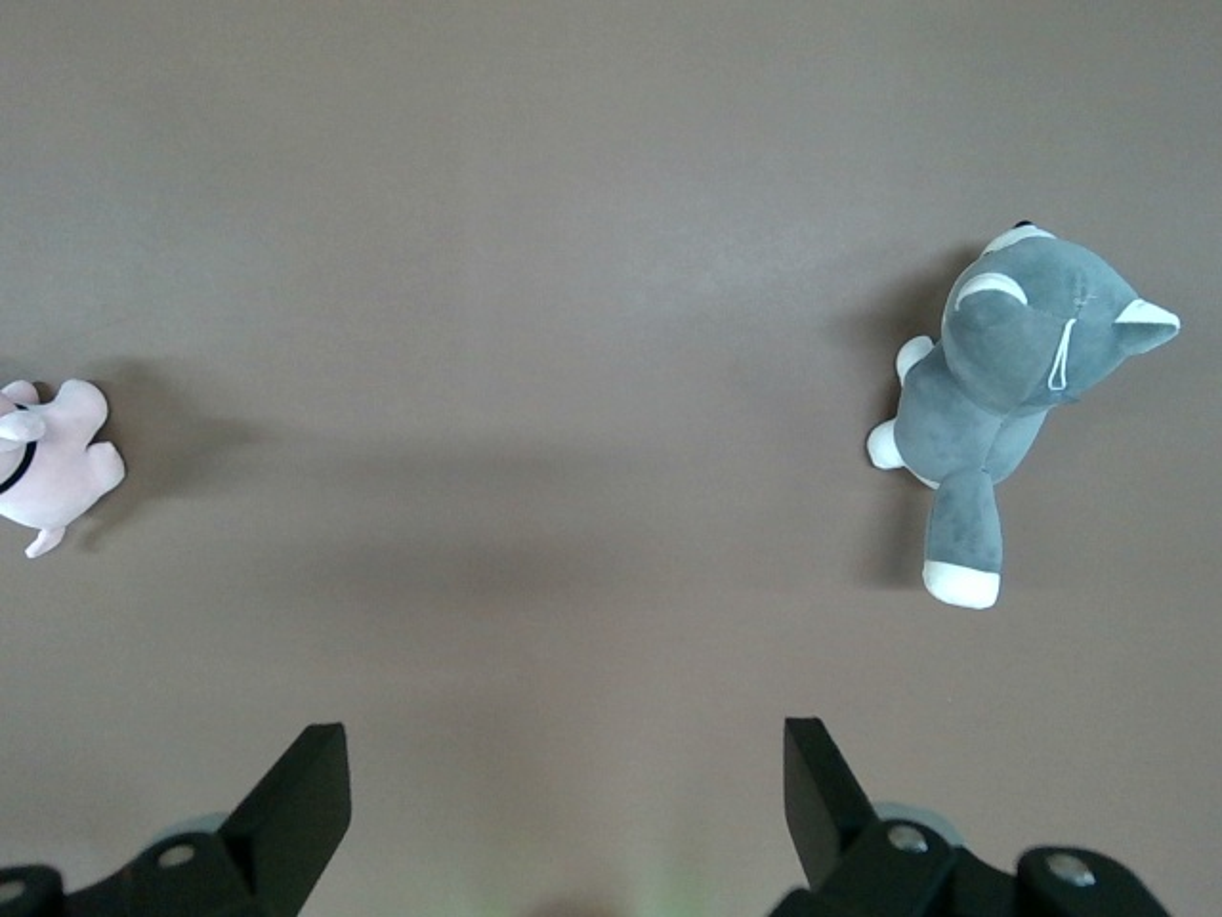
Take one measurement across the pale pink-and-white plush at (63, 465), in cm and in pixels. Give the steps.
Real size ≈ 13.2 cm
Edge pixels: (63, 384), (63, 539)
Apparent size = 539 - 384 = 155 px
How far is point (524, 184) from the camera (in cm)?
59.2
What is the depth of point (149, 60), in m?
0.579
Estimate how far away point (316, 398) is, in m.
0.622
